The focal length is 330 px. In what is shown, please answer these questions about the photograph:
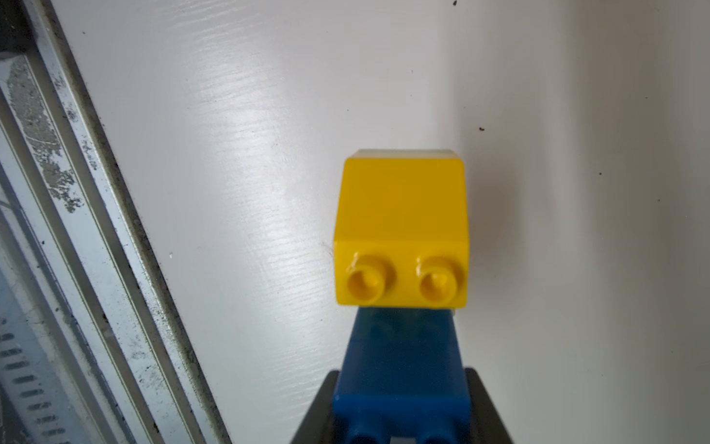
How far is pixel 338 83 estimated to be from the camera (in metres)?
0.196

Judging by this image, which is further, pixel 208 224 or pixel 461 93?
pixel 208 224

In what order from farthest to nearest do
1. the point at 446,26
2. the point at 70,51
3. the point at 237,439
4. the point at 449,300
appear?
the point at 237,439 → the point at 70,51 → the point at 446,26 → the point at 449,300

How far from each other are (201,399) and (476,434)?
0.247 meters

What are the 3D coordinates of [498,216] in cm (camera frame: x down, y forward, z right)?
(-0.4, 21.0, 9.7)

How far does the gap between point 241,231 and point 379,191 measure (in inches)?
6.12

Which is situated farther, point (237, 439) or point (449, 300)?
point (237, 439)

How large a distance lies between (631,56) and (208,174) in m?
0.272

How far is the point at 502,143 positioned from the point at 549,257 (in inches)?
3.28

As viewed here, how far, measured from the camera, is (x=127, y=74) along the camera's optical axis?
0.204 meters

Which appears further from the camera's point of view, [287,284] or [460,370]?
[287,284]

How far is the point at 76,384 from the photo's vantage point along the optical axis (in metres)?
0.259

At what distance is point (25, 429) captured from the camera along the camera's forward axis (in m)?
0.272

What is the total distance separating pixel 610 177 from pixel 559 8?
0.346 feet

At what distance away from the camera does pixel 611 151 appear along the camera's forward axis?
0.194 metres

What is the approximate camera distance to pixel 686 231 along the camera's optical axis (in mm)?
203

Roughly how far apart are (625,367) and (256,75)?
1.071 ft

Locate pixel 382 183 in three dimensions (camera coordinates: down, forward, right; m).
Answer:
(-0.010, 0.094, 0.009)

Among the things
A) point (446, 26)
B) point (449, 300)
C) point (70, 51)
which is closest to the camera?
point (449, 300)

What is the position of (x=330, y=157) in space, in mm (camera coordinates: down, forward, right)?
(-38, 208, -14)

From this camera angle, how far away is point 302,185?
0.700 feet

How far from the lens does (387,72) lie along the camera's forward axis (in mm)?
192

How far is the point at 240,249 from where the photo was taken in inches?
8.97
